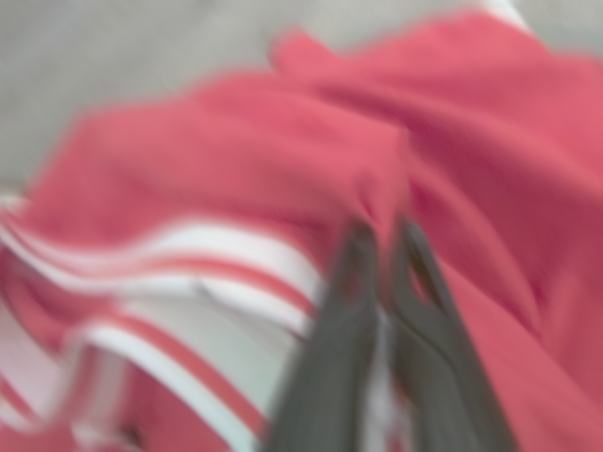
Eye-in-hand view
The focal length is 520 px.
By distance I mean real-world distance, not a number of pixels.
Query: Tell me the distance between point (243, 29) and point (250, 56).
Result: 7.5 cm
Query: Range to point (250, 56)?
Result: 86.1 cm
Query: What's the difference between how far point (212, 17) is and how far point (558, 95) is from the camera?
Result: 77.9 cm
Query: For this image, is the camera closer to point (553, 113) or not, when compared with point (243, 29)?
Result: Yep
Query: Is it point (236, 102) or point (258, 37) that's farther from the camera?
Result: Point (258, 37)
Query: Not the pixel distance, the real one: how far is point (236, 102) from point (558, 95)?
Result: 10.3 cm
